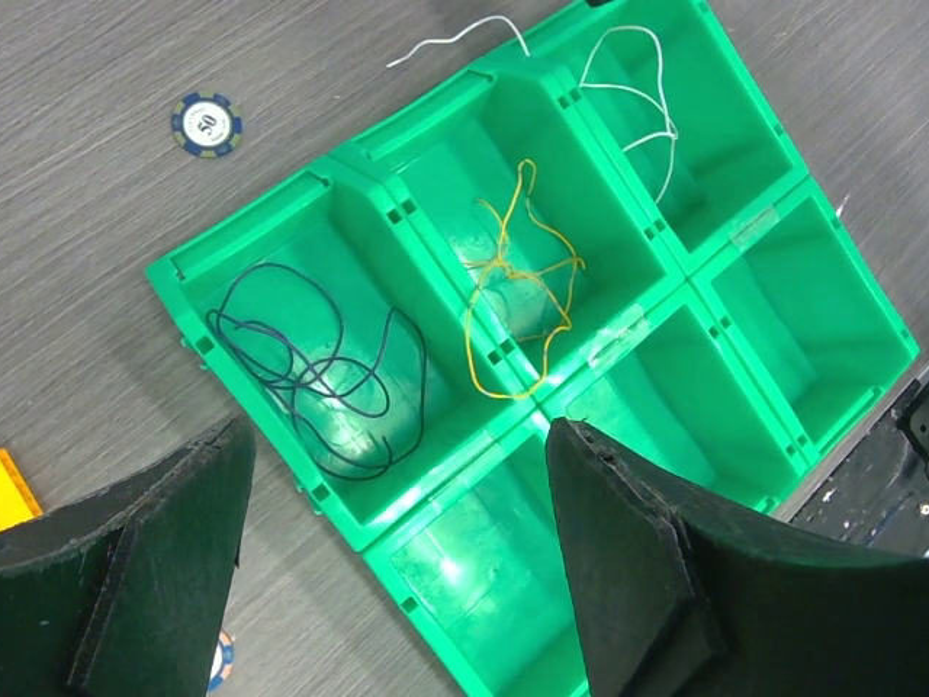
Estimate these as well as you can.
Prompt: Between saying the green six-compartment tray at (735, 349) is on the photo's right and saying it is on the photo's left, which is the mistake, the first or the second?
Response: The second

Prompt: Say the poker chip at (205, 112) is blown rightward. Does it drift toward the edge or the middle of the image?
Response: The middle

